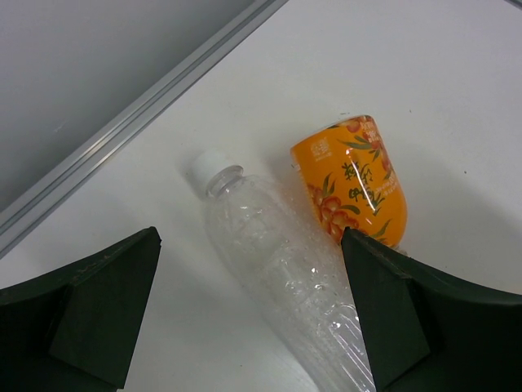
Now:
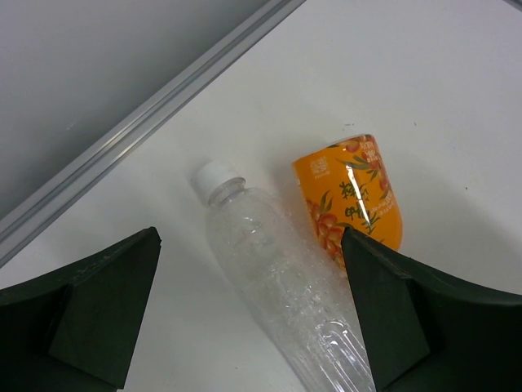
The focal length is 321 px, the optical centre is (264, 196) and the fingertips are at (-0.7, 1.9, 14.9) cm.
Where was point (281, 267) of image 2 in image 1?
[285, 252]
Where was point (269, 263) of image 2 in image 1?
[273, 249]
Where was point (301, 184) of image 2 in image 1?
[301, 169]
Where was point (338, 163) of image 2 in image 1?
[340, 144]
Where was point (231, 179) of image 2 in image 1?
[228, 167]
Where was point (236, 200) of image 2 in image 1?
[233, 189]
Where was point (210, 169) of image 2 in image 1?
[206, 157]
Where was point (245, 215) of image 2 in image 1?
[244, 204]
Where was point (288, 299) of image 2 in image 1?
[294, 285]
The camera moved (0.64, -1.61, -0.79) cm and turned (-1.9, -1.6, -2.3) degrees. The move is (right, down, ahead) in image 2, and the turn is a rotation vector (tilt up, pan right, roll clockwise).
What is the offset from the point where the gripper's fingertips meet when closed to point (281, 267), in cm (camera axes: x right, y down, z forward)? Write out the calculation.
Same point in image 1: (285, 252)
Lens distortion: small
Without the rotation = (285, 252) rotated by (1.9, 1.6, 2.3) degrees = (292, 242)
Shift in y = 242 − 267 = -25 px
Pixels from centre = 242 − 196 = 46 px
Depth = (focal length × move down − pixels from centre × move ahead) ÷ shift = (321 × (-1.61) − 46 × (-0.79)) ÷ (-25) = (-516.81 − (-36.34)) ÷ (-25) = -480.47 ÷ (-25) = 19.2 cm
Right of the camera = (x − centre x) × depth ÷ focal length = (281 − 264) × 19.2 ÷ 321 = 1.0 cm
Down from the camera = (y − centre y) × depth ÷ focal length = (267 − 196) × 19.2 ÷ 321 = 4.2 cm
From the fingertips = (right, down, depth) − fingertips = (1.0, 4.2, 19.2) − (-0.7, 1.9, 14.9) = (1.7, 2.3, 4.3) cm
If I closed now, would that point be between the fingertips? no
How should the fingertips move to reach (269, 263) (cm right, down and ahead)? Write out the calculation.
Same point in image 1: (273, 249)
Lens distortion: small
Without the rotation = (273, 249) rotated by (1.9, 1.6, 2.3) degrees = (280, 239)
Shift in y = 239 − 263 = -24 px
Pixels from centre = 239 − 196 = 43 px
Depth = (focal length × move down − pixels from centre × move ahead) ÷ shift = (321 × (-1.61) − 43 × (-0.79)) ÷ (-24) = (-516.81 − (-33.97)) ÷ (-24) = -482.84 ÷ (-24) = 20.1 cm
Right of the camera = (x − centre x) × depth ÷ focal length = (269 − 264) × 20.1 ÷ 321 = 0.3 cm
Down from the camera = (y − centre y) × depth ÷ focal length = (263 − 196) × 20.1 ÷ 321 = 4.2 cm
From the fingertips = (right, down, depth) − fingertips = (0.3, 4.2, 20.1) − (-0.7, 1.9, 14.9) = (1.0, 2.3, 5.2) cm
If I closed now, would that point be between the fingertips? no
